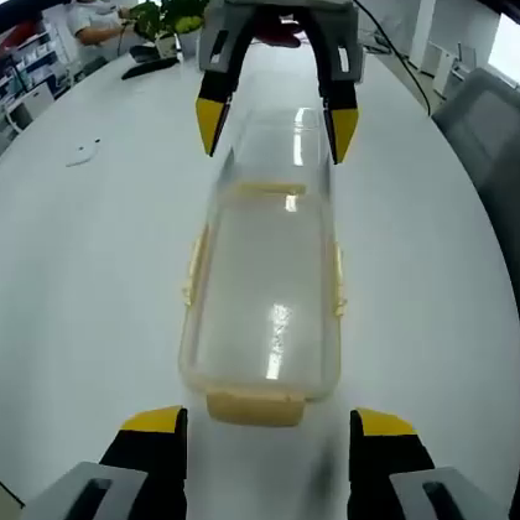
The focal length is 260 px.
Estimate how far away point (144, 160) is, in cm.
27.7
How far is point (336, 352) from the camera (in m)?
0.180
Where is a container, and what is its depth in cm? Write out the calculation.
Position in the image: (264, 286)
Opposite edges: (191, 261), (341, 270)
Apparent span = √((341 − 191)² + (270 − 261)²) = 150 px
True span ≈ 12.1 cm
Distance from the camera = focal length × true span / apparent span = 260 × 12.1 / 150 = 21.0 cm
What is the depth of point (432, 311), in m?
0.192
